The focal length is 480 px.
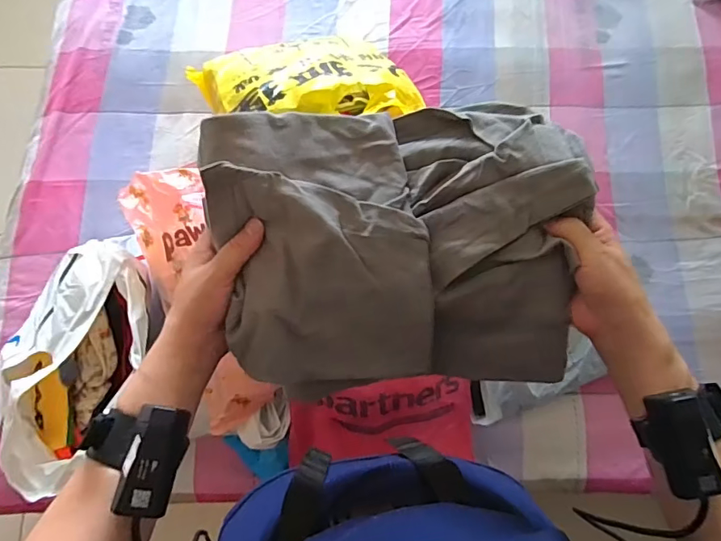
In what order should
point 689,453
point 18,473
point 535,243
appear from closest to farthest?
1. point 689,453
2. point 535,243
3. point 18,473

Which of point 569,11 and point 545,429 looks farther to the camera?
point 569,11

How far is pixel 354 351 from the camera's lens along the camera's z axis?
410mm

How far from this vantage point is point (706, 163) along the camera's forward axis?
108.2 cm

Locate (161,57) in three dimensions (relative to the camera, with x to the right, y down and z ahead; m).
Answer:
(-0.441, -0.472, 1.072)

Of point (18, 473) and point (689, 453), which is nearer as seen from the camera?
point (689, 453)

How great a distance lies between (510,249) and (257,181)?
21.3 centimetres

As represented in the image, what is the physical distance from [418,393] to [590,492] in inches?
16.99

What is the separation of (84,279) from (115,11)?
0.73 metres

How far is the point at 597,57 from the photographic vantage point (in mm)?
1079

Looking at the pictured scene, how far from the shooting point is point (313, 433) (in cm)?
79.9

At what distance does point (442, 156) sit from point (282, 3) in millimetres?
926

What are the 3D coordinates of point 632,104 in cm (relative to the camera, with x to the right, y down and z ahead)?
(61.2, -37.2, 104.6)

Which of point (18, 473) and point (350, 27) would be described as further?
point (350, 27)

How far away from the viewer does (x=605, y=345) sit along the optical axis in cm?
38.1

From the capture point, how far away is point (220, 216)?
0.39m

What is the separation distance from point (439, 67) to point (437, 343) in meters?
0.84

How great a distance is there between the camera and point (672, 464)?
0.33m

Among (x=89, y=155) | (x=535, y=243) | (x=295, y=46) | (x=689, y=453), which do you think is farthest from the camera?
(x=89, y=155)

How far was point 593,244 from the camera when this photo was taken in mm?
369

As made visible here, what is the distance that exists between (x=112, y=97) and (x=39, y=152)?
186 mm

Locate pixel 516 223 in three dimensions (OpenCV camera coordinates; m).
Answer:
(0.128, -0.039, 0.385)

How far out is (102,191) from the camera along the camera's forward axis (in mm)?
973
